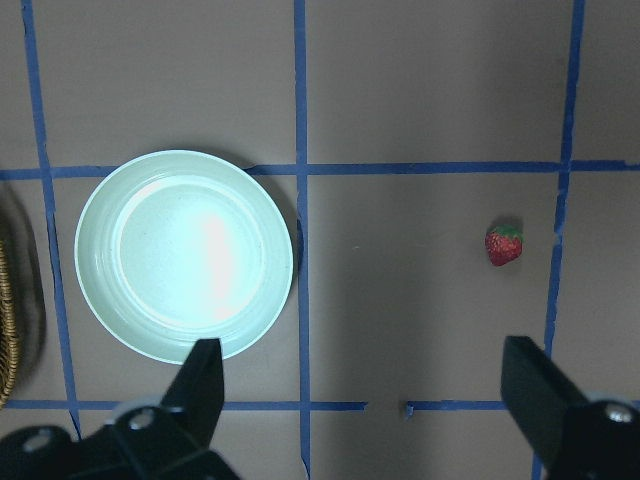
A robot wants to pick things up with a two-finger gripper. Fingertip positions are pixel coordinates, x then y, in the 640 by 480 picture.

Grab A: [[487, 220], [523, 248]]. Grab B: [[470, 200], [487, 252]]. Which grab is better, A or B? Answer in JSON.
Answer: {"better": "A", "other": "finger_hits_object"}

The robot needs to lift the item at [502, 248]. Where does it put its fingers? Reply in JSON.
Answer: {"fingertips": [[480, 269], [515, 216]]}

